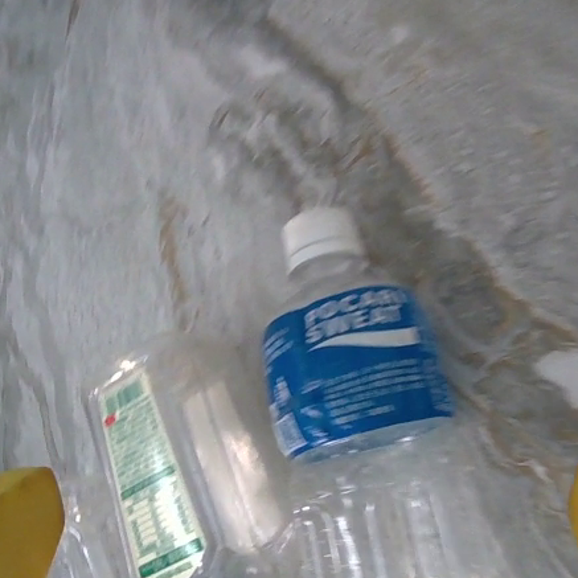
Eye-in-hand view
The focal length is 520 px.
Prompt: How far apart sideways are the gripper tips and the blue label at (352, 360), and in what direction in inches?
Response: 0.5 to the right

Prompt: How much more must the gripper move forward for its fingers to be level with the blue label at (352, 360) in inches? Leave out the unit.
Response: 2.8

